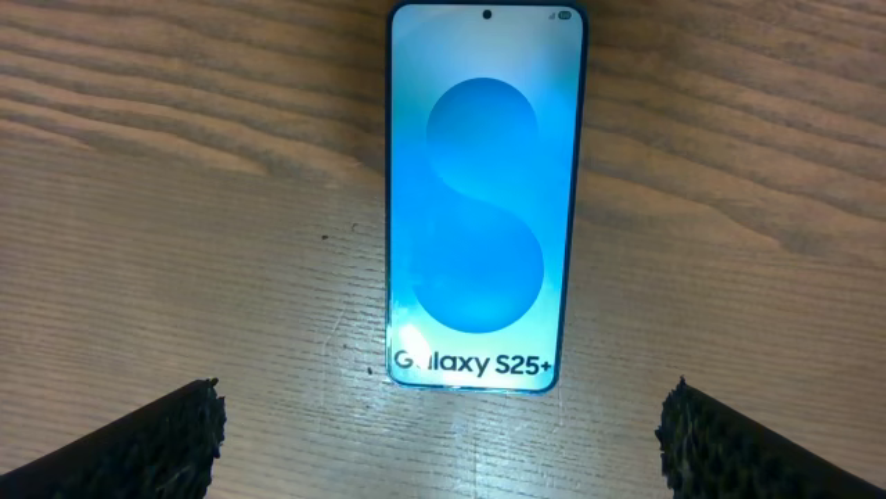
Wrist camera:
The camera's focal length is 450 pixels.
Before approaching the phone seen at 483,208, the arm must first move 15 mm right and 8 mm up.
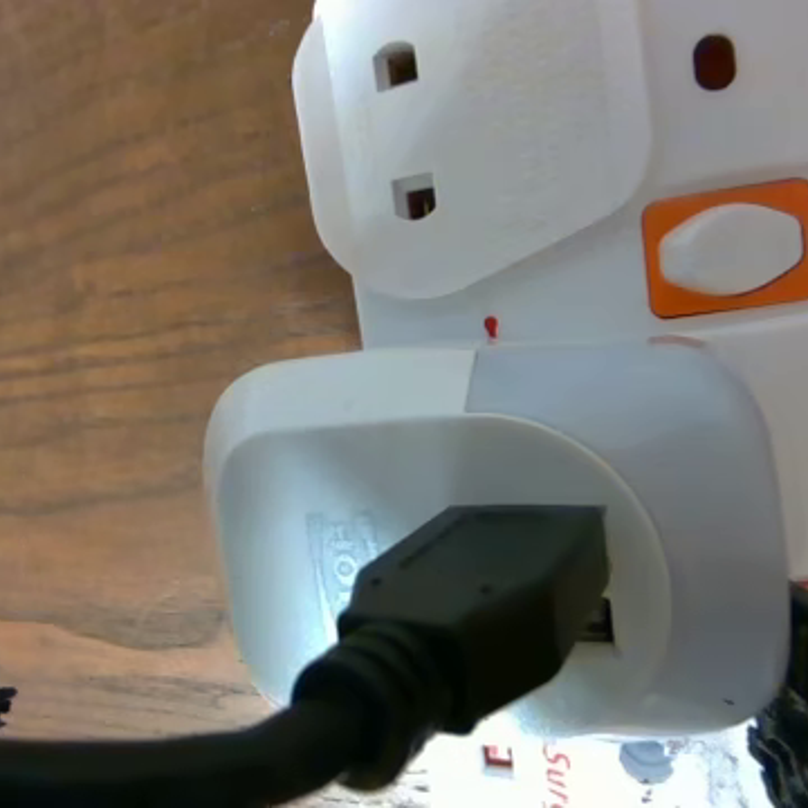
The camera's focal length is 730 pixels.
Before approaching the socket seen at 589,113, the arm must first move 33 mm right and 66 mm up.
